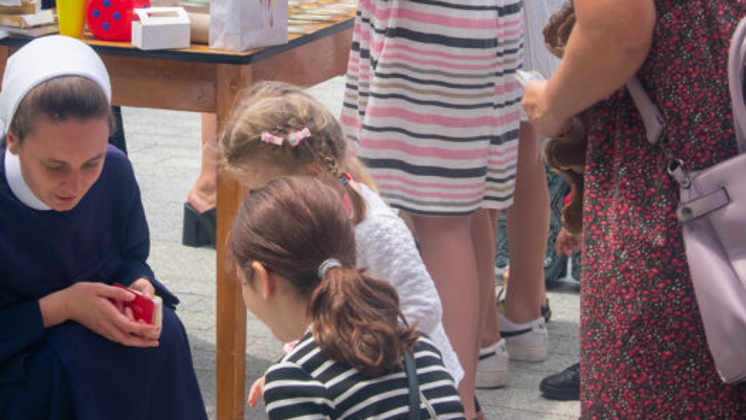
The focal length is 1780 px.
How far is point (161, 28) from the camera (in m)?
3.910
